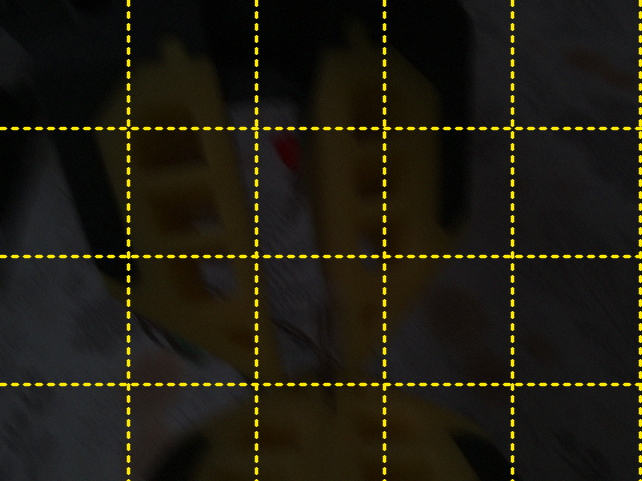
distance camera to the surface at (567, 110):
35.4 centimeters
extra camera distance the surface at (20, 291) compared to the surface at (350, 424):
21.9 centimeters
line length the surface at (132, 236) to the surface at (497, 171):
31.2 centimeters
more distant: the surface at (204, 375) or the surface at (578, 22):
The surface at (578, 22)
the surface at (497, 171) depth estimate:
31.8 centimeters
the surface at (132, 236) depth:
6.5 centimeters
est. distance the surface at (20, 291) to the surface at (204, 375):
16.4 centimeters
